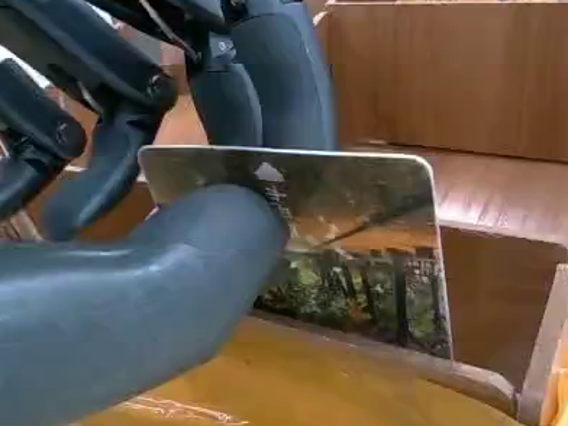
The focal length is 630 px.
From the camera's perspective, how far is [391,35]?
20.2cm

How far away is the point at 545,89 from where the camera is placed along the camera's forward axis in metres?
0.190

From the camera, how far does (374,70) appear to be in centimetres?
21.0

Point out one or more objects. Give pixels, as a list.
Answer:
- card [354,247]

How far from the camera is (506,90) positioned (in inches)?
7.69

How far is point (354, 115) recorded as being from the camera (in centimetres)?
22.1

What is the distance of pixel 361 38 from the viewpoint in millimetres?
206
